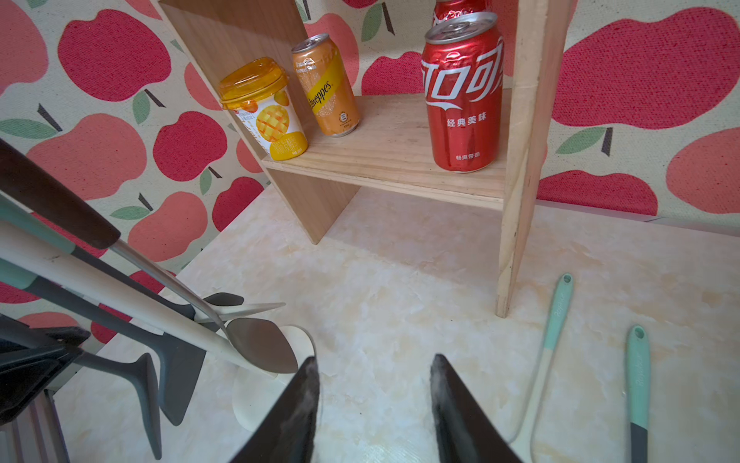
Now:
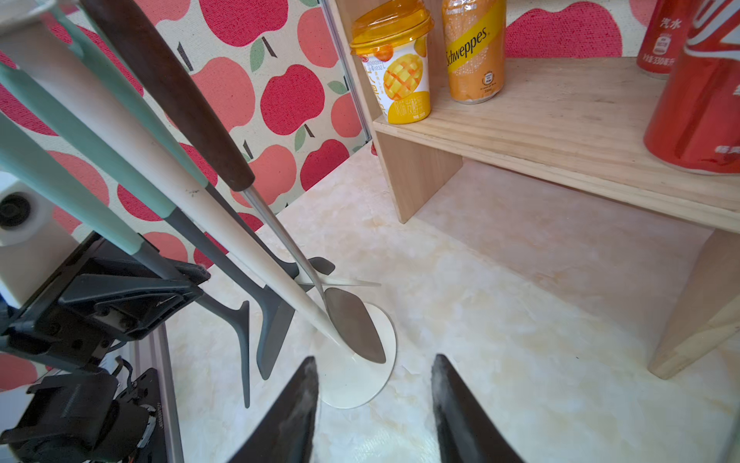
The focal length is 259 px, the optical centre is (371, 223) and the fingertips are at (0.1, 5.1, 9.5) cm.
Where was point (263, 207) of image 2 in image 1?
[139, 259]
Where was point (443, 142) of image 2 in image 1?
[316, 172]
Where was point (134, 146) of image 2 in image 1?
out of view
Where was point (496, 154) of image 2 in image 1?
[351, 176]
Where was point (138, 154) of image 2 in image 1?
out of view
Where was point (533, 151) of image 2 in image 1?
[375, 170]
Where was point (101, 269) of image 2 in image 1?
out of view
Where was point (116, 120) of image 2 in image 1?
out of view
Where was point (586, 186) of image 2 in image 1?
[406, 191]
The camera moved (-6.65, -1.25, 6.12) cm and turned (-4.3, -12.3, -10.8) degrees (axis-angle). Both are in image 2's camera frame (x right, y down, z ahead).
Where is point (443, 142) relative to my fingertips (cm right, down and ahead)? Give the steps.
Match in image 1: (316, 172)
Lens distortion: small
With the camera's turn undone = (316, 172) rotated by (4.3, 12.3, 10.8) degrees = (384, 148)
Shift in x = 384 - 443 = -59 px
Pixels from centre = 384 - 371 = 13 px
Depth = (focal length · move right - pixels from centre · move ahead) / shift = (259 · (-6.65) - 13 · 6.12) / (-59) = (-1722.35 - 79.56) / (-59) = -1801.91 / (-59) = 30.5 cm
Right of the camera ≈ 8.4 cm
Down from the camera ≈ -8.8 cm
Offset = (right, down, depth) - fingertips = (8.4, -8.8, 30.5) - (0.1, 5.1, 9.5) = (8.3, -13.9, 21.0) cm
Is that point where the fingertips would close? no
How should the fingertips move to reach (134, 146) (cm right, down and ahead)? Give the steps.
Match in image 1: out of view, so can't triangulate
Depth by eye ≈ 13.4 cm
Right of the camera ≈ -12.3 cm
Down from the camera ≈ -3.7 cm
Offset = (right, down, depth) - fingertips = (-12.3, -3.7, 13.4) - (0.1, 5.1, 9.5) = (-12.4, -8.8, 3.9) cm
Is that point where the fingertips would close? no
